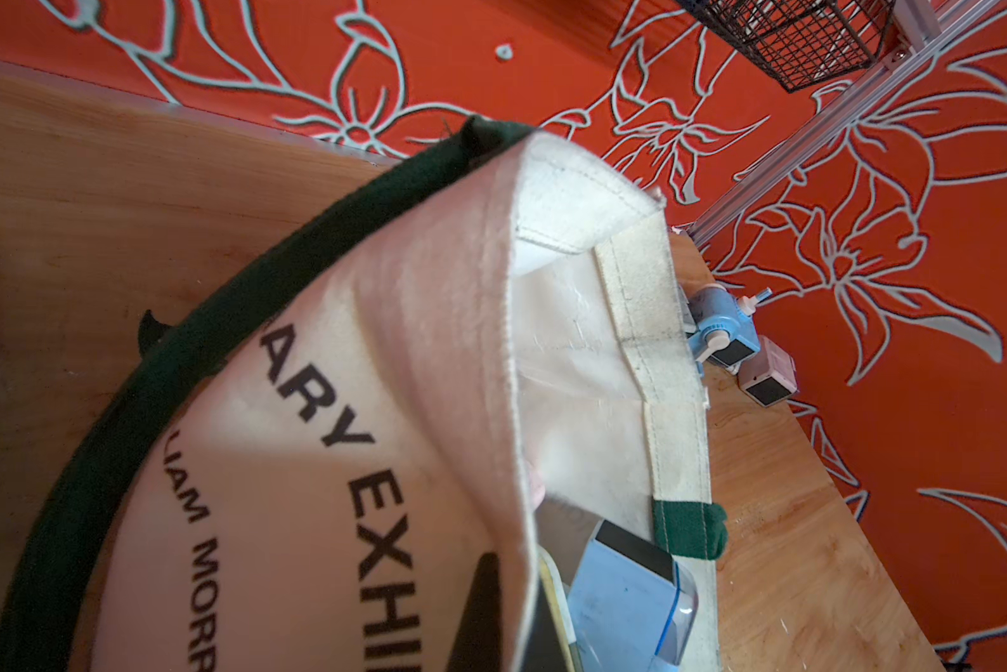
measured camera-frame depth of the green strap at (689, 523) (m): 0.242
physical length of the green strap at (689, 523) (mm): 42
